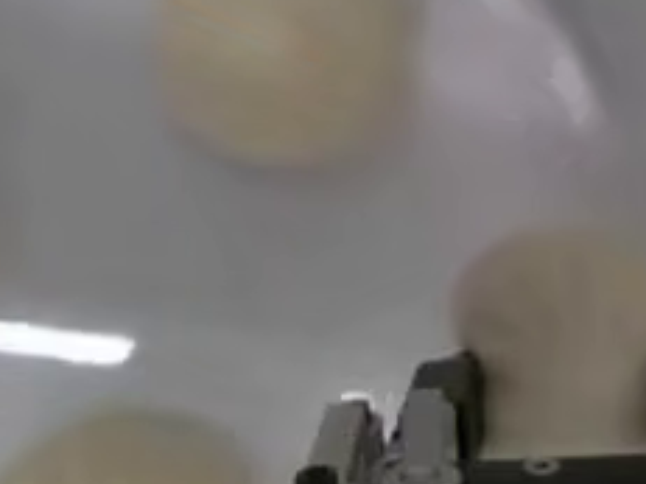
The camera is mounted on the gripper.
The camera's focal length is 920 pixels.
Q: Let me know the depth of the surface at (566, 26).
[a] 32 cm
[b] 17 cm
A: [a] 32 cm
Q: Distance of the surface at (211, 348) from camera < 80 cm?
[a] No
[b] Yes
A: [b] Yes
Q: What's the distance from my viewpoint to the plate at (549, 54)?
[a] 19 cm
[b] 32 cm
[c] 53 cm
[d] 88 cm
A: [b] 32 cm
